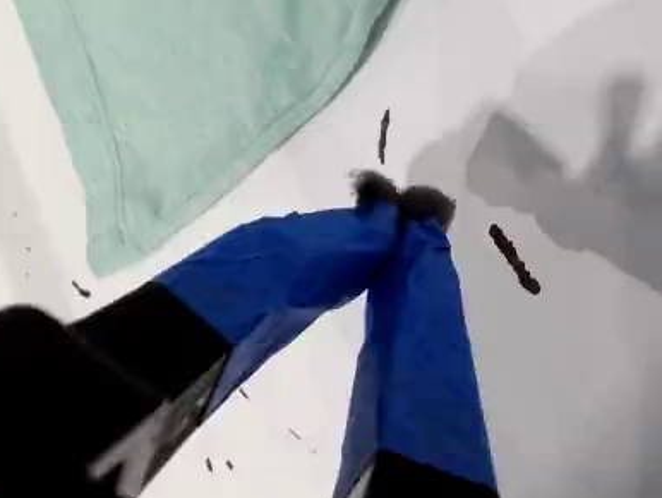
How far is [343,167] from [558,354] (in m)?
0.084

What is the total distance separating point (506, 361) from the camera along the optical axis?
217mm

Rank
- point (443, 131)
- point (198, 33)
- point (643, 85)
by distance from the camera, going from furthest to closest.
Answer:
point (198, 33), point (443, 131), point (643, 85)

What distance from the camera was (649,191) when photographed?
0.611ft

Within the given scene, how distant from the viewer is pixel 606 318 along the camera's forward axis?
0.644ft

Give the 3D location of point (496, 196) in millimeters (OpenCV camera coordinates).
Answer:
(42, -13, 213)

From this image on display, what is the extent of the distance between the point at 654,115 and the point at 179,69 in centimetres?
15.3

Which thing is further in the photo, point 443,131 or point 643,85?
point 443,131

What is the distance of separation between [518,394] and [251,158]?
0.369 ft

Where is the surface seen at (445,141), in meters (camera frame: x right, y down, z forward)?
(0.030, -0.028, 0.222)

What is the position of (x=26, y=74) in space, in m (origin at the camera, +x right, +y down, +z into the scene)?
(-0.126, -0.072, 0.363)

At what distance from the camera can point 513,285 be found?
0.213m

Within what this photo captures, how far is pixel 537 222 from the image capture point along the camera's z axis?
20.6cm

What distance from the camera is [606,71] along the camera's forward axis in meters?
0.190

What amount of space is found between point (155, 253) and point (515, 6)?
0.549ft

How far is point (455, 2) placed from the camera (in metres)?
0.215

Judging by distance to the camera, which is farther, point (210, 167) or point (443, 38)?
point (210, 167)

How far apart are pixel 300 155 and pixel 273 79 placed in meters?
0.024

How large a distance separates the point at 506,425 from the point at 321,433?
0.230ft

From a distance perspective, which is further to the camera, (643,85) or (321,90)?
(321,90)

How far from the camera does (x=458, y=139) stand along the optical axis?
21.9cm

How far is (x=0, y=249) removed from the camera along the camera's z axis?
39.8cm

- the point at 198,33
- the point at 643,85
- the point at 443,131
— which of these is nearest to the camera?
the point at 643,85
